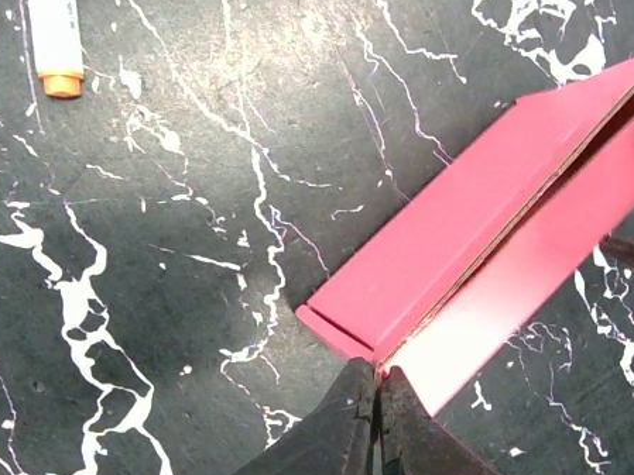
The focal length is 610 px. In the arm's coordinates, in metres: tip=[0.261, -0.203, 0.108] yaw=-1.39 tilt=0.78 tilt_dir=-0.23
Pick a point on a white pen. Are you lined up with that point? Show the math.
White pen: at (45, 10)
Going straight down, the gripper lands at: (333, 333)
Gap right in the picture ≈ -0.075 m
Gap up in the picture ≈ 0.097 m
Picture right, in the arm's axes = (cos(yaw), sin(yaw)) = (cos(-1.39), sin(-1.39)) = (0.180, -0.984)
Picture up, in the arm's axes = (-sin(yaw), cos(yaw)) = (0.984, 0.180)
Move = gap right × picture right + gap up × picture up = -0.075 × (0.180, -0.984) + 0.097 × (0.984, 0.180) = (0.082, 0.091) m
New position = tip + move = (0.261, -0.203) + (0.082, 0.091) = (0.343, -0.112) m
Length of the move = √(0.082² + 0.091²) = 0.122 m
Lined up (within 0.02 m)? 0.122 ≥ 0.02, so no
